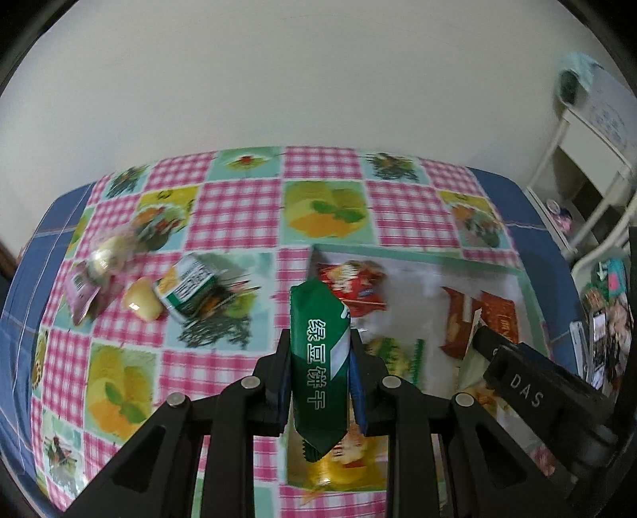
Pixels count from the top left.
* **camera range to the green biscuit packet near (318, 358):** 95 millimetres
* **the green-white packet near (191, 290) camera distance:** 223 millimetres
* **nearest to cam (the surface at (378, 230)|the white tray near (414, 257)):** the white tray near (414, 257)
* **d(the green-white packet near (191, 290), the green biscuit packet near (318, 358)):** 181 millimetres
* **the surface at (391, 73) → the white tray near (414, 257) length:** 305 millimetres
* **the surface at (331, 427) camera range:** 87 millimetres
